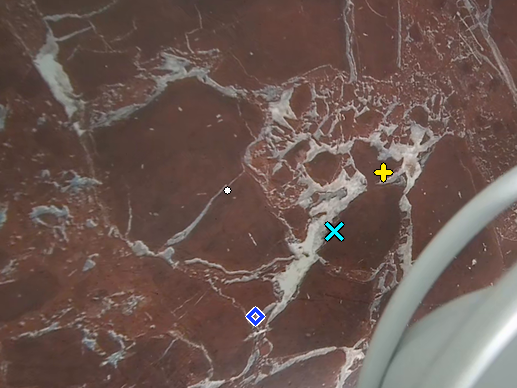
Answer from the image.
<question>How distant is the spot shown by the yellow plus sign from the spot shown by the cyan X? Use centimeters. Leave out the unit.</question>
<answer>5.6</answer>
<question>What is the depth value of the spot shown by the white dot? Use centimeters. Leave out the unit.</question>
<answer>25.1</answer>
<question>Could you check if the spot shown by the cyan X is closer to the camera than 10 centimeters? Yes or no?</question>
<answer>No</answer>
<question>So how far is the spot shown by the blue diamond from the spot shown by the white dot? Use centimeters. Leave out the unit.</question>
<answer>7.5</answer>
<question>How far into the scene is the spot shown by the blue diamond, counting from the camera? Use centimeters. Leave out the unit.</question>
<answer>24.1</answer>
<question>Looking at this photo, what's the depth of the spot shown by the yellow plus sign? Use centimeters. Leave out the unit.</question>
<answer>26.5</answer>
